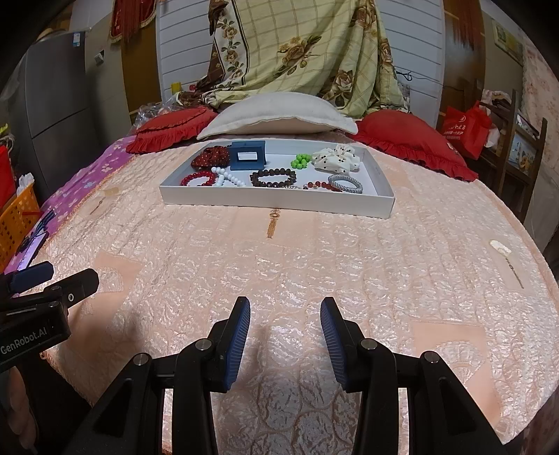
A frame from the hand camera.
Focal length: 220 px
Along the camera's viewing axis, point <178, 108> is 80.7 cm out.
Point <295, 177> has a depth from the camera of 32.8 cm.
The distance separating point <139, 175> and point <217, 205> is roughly 29.0 cm.
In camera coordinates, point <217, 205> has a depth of 28.9 cm.
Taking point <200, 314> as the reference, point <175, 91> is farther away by 78.4 cm.
